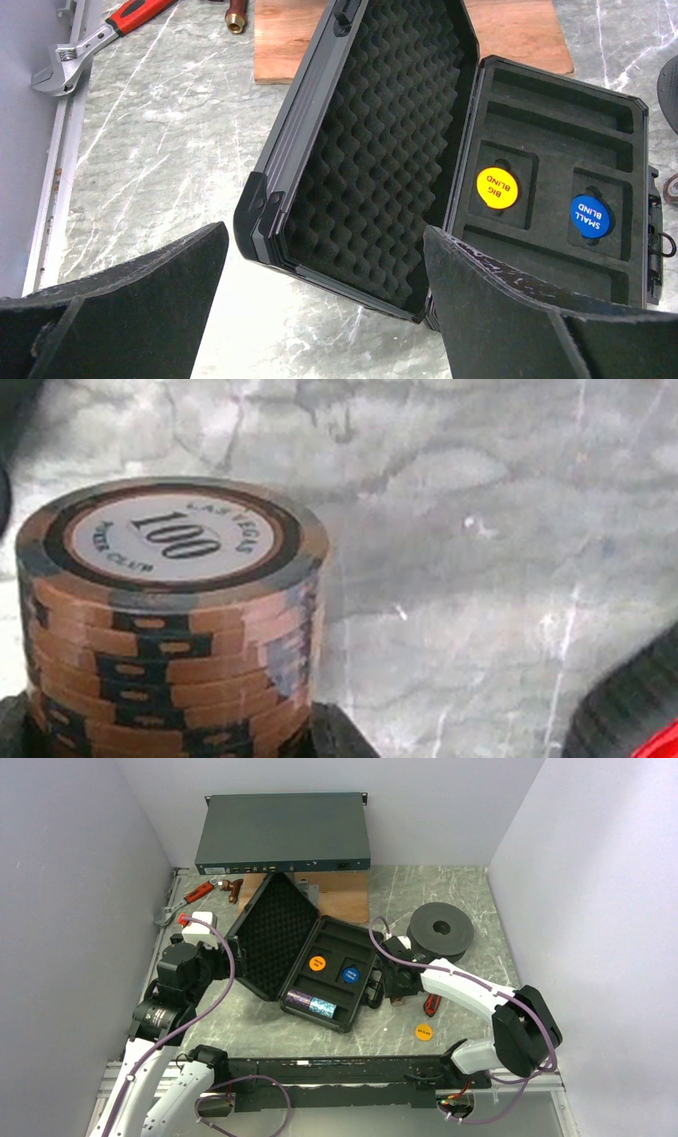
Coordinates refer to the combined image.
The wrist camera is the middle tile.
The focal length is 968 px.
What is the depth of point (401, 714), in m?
0.19
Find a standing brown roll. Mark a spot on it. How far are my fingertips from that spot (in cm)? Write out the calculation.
Where the fingertips would meet: pixel (173, 719), depth ≈ 14.9 cm
Standing brown roll: pixel (167, 714), depth ≈ 11.4 cm
Forward = object depth - fingertip depth = 11.4 - 14.9 = -3.5 cm
Right of the fingertips ≈ 0.1 cm
Down from the fingertips ≈ -0.5 cm
Total distance = sqrt(forward^2 + right^2 + down^2) = sqrt((-3.5)^2 + 0.1^2 + (-0.5)^2) = 3.5 cm
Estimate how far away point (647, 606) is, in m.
0.18
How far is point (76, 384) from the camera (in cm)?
15.9
